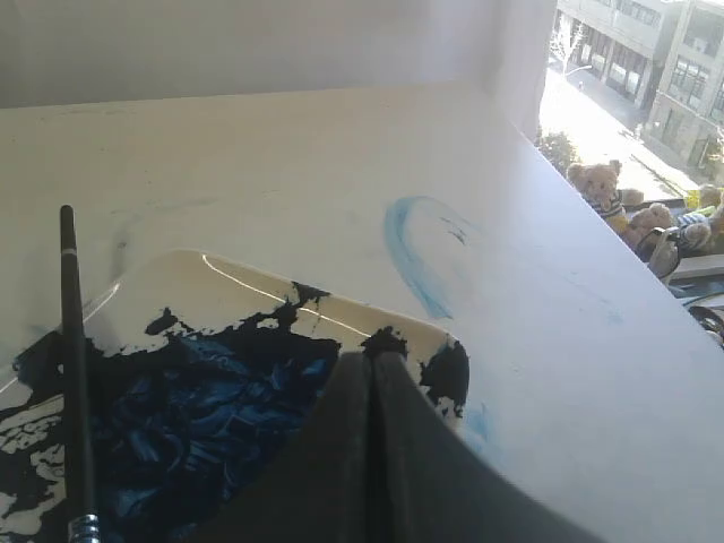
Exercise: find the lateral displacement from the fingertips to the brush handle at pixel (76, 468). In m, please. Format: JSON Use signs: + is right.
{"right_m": -0.132}

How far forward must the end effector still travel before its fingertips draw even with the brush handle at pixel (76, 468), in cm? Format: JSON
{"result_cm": 10.9}

